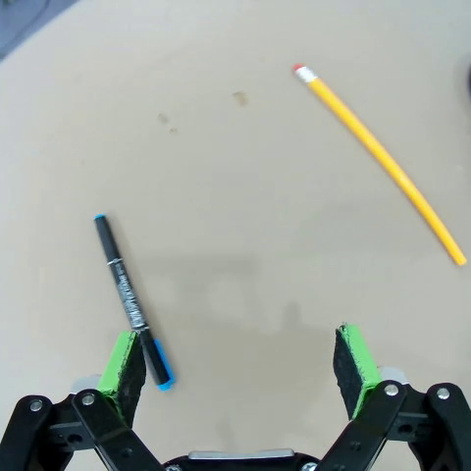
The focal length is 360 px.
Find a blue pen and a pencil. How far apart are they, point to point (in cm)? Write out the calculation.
Blue pen: at (128, 299), depth ≈ 23.6 cm
Pencil: at (382, 159), depth ≈ 22.5 cm
Gap across the image ≈ 20.0 cm
Depth gap = 23.6 − 22.5 = 1.1 cm
Straight-line distance = √(gap across the image² + depth gap²) = √(20.0² + 1.1²) = 20.0 cm
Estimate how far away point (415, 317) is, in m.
0.222
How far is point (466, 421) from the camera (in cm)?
7.4
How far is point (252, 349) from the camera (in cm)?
23.5
